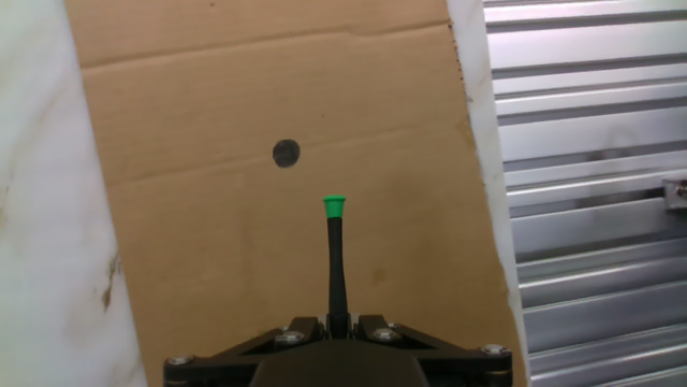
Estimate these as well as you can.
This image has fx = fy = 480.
**Question:** Which is farther from the spot the photo was taken from, the spot at pixel (203, 116) or the spot at pixel (599, 287)? Return JSON.
**Answer:** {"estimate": "spot at pixel (599, 287)"}

**Question:** Let me know the depth of the spot at pixel (99, 332). [inches] Return JSON.
**Answer:** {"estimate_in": 14.1}

**Question:** Estimate how far the spot at pixel (417, 70) lies from the spot at pixel (269, 116) in the physical scene. [inches] Return JSON.
**Answer:** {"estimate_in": 5.0}

**Question:** What's the distance to the spot at pixel (269, 116) from the camera position? [inches] Return JSON.
**Answer:** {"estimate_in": 14.9}

**Question:** Quick check: how far is the spot at pixel (203, 116) from the spot at pixel (599, 287)? [inches] Return JSON.
**Answer:** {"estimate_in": 14.5}

